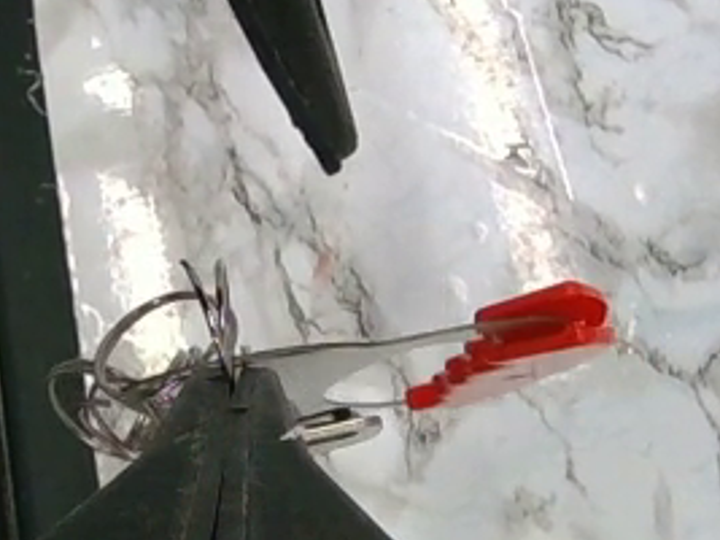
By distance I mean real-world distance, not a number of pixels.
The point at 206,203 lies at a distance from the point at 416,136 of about 7.8 centimetres.
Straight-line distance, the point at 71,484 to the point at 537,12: 23.4 centimetres.
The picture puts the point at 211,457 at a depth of 10.6 centimetres.
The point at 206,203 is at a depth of 37.7 centimetres.
